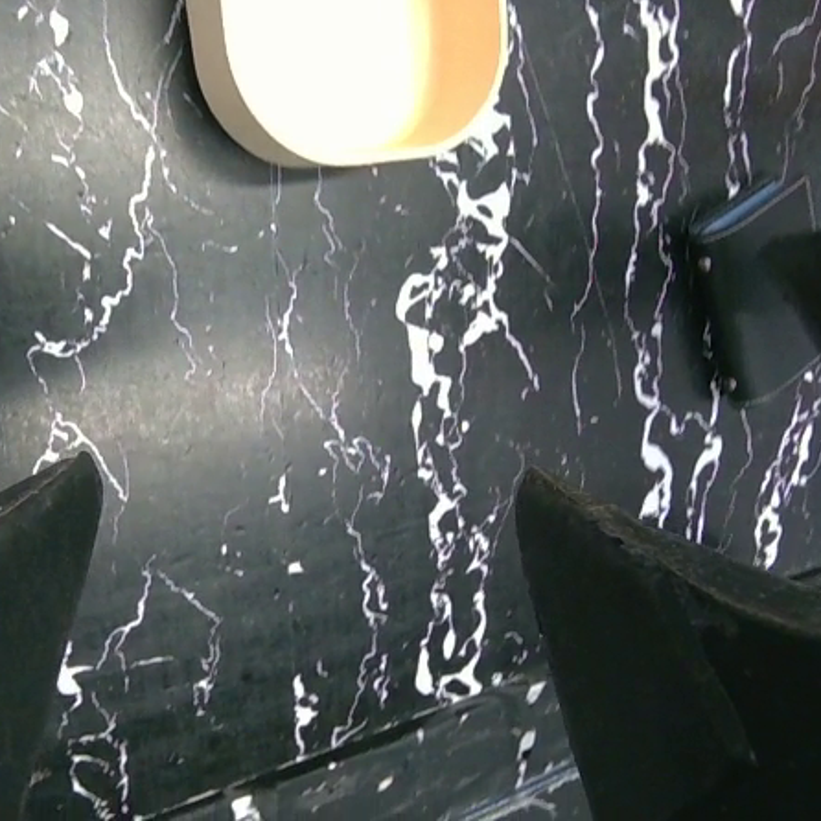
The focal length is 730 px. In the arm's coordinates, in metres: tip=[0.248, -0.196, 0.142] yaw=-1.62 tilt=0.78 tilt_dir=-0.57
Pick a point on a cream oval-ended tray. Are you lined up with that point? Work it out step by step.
Cream oval-ended tray: at (348, 48)
Where the gripper would land if lowered vertically: (154, 368)
Offset right in the picture ≈ 0.074 m
Offset up in the picture ≈ 0.114 m
Picture right, in the arm's axes = (cos(yaw), sin(yaw)) = (cos(-1.62), sin(-1.62)) = (-0.049, -0.999)
Picture up, in the arm's axes = (-sin(yaw), cos(yaw)) = (0.999, -0.049)
Move = offset right × picture right + offset up × picture up = 0.074 × (-0.049, -0.999) + 0.114 × (0.999, -0.049) = (0.110, -0.080) m
New position = tip + move = (0.248, -0.196) + (0.110, -0.080) = (0.358, -0.276) m
Distance to move = √(0.110² + (-0.080)²) = 0.136 m
Lined up (within 0.02 m)? 0.136 ≥ 0.02, so no
